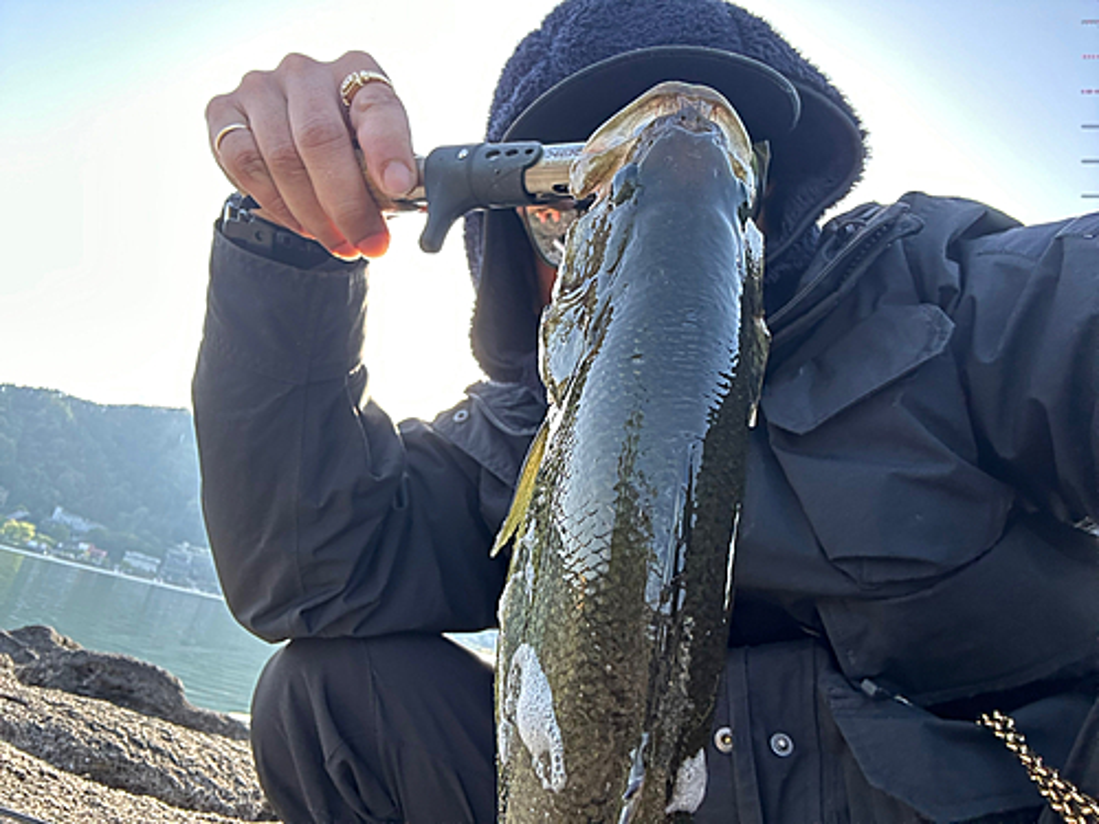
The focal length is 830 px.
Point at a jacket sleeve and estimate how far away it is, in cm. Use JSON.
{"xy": [330, 469], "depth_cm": 54.7}
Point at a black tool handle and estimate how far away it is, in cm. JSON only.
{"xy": [473, 183], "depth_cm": 39.6}
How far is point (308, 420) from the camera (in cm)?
53.6
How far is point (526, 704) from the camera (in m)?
0.235
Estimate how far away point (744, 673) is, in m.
0.444
